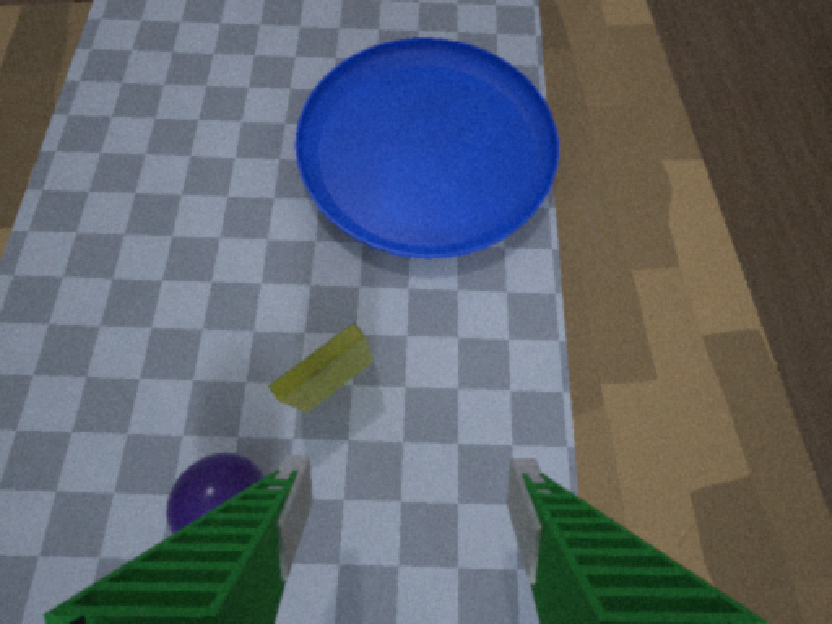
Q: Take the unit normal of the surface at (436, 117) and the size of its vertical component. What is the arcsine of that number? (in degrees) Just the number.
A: 90
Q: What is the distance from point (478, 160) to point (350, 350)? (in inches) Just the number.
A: 6
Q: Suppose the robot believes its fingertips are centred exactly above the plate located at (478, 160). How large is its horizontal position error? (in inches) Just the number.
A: 7
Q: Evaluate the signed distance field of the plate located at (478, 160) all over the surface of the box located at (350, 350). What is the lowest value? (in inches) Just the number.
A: 2
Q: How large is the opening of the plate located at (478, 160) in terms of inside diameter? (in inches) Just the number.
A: 6
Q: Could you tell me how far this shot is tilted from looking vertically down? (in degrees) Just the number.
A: 18
